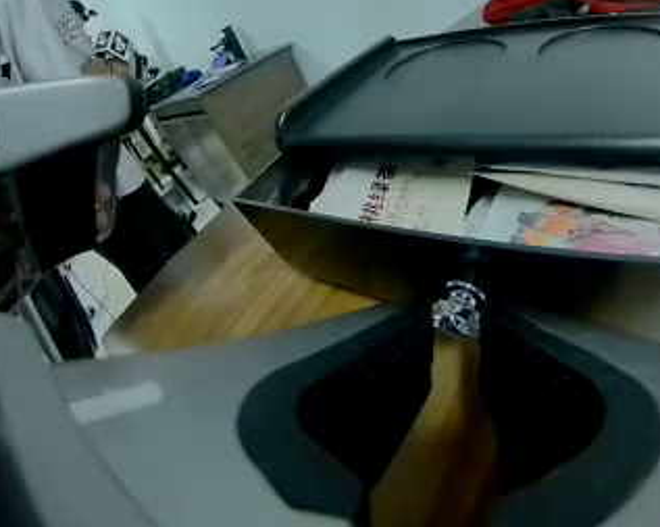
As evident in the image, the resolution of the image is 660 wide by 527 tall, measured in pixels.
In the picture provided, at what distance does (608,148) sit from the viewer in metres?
0.07

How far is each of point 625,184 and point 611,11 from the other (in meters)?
0.40

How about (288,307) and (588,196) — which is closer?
(588,196)

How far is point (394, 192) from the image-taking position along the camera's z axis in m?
0.14

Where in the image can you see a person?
(11, 5)

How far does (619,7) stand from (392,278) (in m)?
0.46

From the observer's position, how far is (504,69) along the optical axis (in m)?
0.12

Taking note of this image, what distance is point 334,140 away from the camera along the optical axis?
151 mm

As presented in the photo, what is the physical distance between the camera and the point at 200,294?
245 millimetres

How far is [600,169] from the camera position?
0.07 meters

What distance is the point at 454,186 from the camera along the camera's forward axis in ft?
0.40

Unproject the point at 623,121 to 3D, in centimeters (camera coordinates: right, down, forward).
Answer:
(9.4, -4.2, 6.5)

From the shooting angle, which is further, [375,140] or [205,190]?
[205,190]

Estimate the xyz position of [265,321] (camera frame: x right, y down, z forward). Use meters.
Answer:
(-0.037, 0.033, 0.196)

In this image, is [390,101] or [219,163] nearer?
[390,101]

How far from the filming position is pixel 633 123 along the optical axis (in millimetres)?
62

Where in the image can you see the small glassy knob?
[459,307]

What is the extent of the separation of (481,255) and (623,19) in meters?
0.18

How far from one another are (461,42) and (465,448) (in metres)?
0.23
